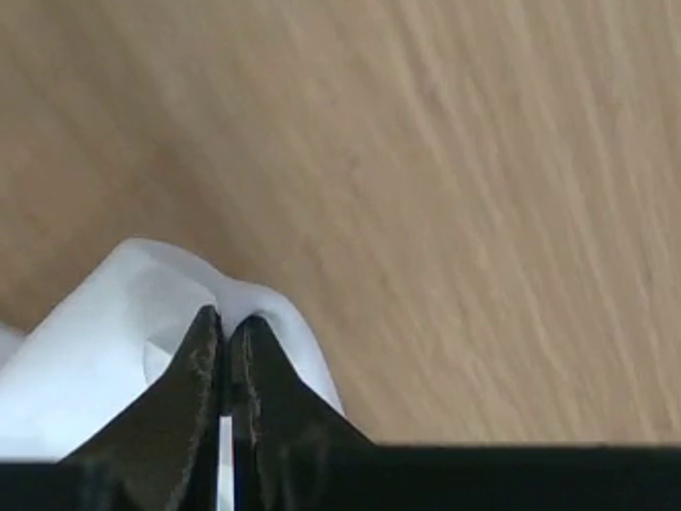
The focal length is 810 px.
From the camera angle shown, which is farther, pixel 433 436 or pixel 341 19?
pixel 433 436

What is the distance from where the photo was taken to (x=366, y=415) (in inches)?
12.02

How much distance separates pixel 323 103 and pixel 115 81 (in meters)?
0.064

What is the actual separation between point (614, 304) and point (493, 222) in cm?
9.3

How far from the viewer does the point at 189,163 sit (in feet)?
0.729

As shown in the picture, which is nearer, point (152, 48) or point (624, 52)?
point (152, 48)

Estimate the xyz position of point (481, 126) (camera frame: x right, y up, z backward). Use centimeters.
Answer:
(4.7, 4.4, -27.6)

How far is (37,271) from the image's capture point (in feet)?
0.691

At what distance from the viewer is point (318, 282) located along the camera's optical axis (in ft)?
0.871

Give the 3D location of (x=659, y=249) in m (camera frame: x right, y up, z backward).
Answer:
(0.136, 0.003, -0.361)

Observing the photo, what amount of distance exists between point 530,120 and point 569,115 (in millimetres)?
18

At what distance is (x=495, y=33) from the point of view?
26.3 cm

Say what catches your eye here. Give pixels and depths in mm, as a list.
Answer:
- white cloth (1, 362): 217 mm

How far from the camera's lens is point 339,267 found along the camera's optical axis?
0.268 meters

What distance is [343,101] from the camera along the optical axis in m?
0.242

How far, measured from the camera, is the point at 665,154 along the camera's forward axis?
33.6cm

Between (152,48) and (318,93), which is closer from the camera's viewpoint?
(152,48)

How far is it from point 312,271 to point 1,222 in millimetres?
101
